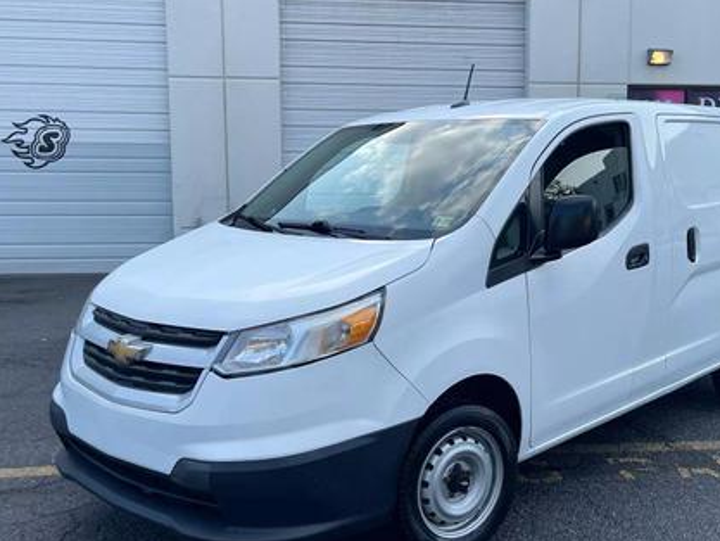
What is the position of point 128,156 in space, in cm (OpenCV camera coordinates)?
(-328, -162, 1261)

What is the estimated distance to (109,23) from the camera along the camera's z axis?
12338mm

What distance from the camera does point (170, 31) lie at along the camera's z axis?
12219 mm

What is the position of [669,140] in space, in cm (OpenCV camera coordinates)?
(175, -73, 478)

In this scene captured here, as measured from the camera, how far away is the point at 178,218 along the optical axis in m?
12.6

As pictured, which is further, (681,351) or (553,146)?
(681,351)

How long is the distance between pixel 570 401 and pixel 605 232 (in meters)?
0.85

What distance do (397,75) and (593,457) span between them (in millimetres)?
8817

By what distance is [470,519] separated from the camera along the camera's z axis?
12.1 ft

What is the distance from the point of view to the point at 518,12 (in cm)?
1274

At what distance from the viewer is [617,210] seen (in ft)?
14.2

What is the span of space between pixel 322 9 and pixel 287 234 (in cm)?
918

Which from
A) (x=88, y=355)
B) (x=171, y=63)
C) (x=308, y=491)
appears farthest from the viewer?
(x=171, y=63)

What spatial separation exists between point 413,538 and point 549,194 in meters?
1.67

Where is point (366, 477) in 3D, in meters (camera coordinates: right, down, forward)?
(0.03, 0.76, 3.19)

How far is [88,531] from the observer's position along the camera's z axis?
13.2 feet

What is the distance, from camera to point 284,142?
41.7 feet

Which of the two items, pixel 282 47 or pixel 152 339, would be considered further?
pixel 282 47

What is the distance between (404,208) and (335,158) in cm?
91

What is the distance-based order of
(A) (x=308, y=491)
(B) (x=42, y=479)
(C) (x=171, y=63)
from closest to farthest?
1. (A) (x=308, y=491)
2. (B) (x=42, y=479)
3. (C) (x=171, y=63)

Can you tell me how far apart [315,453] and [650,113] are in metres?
2.85

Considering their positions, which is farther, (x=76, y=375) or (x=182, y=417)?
(x=76, y=375)

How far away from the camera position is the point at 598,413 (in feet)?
14.0
